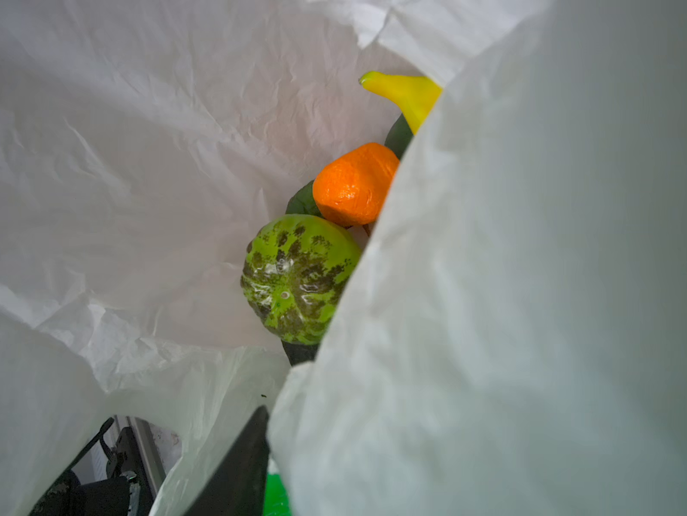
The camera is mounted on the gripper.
Prompt: Q: distance between the point at (280, 254) and the point at (333, 217)? I need it in mm.
Response: 60mm.

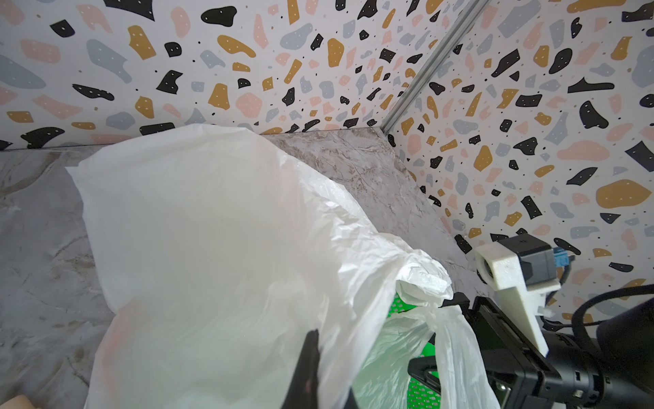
Prompt: Q: distance between the point at (340, 23) and the point at (285, 102)? I need it in mm.
Response: 176mm.

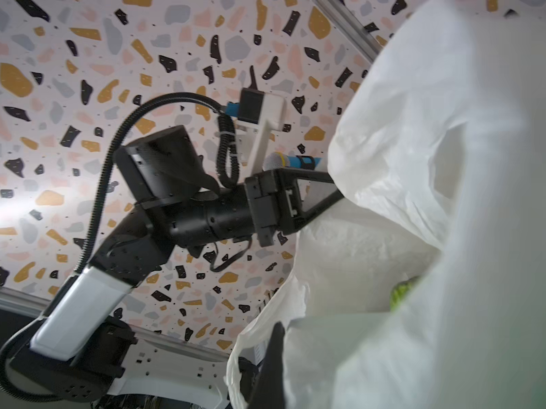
Prompt: Q: distance between the point at (71, 198) and the point at (282, 59)? I need it in mm.
Response: 633mm.

